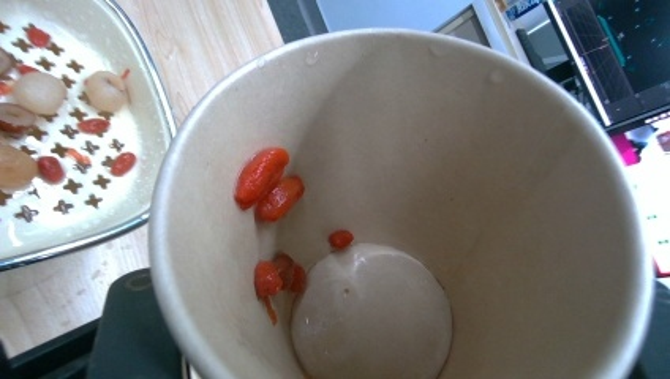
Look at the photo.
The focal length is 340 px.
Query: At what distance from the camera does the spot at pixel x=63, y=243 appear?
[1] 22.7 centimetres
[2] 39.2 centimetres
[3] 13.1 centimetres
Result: 3
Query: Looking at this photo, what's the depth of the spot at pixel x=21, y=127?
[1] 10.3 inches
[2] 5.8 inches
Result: 2
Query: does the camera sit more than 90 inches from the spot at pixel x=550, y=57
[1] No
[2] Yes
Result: 1
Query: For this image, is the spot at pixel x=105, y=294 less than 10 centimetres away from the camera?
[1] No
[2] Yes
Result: 1
